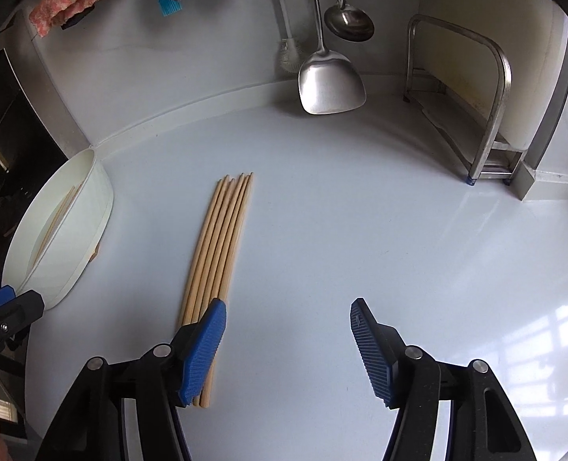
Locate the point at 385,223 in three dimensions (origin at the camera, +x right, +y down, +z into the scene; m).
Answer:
(0.091, -0.007, 0.206)

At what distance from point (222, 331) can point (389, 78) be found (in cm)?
43.5

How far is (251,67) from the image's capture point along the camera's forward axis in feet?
1.10

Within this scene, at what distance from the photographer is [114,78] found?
0.30 metres

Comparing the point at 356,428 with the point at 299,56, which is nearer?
the point at 356,428

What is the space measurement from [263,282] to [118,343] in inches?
6.38

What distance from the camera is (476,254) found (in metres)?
0.17

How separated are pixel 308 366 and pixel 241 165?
0.23 metres

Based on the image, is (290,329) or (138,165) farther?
(138,165)

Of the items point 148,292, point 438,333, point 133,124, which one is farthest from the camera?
point 133,124

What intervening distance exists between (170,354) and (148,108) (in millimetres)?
471

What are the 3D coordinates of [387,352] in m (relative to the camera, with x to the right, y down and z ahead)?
(0.036, 0.042, 0.071)

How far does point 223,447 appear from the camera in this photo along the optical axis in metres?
0.12

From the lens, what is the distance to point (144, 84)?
1.085 feet

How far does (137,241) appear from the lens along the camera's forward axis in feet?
0.82

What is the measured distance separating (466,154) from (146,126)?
529 mm

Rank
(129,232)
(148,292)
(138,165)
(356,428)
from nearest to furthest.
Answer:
(356,428) → (148,292) → (129,232) → (138,165)

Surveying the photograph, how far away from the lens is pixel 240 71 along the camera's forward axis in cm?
34.1

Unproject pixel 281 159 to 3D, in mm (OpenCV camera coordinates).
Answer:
(-3, -85, 283)

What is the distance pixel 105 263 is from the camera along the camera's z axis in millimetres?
243

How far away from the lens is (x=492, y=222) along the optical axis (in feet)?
0.60

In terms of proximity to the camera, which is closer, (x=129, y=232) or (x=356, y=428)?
(x=356, y=428)

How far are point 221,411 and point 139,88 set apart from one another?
498 mm
